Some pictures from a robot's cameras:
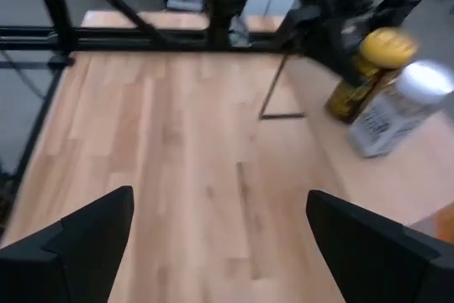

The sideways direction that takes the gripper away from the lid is left.
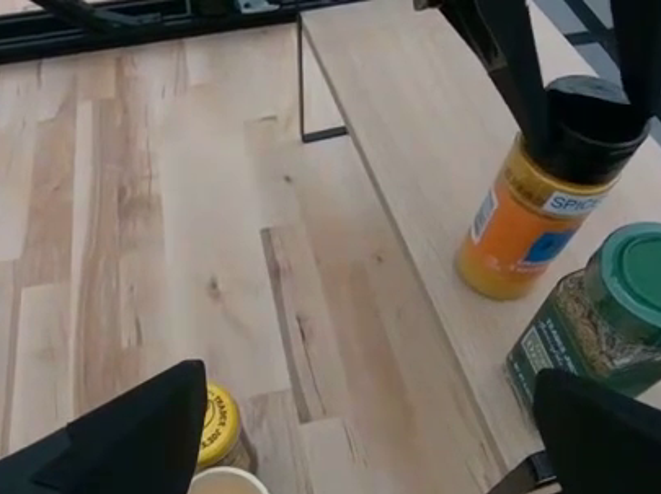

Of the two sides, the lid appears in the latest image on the right.
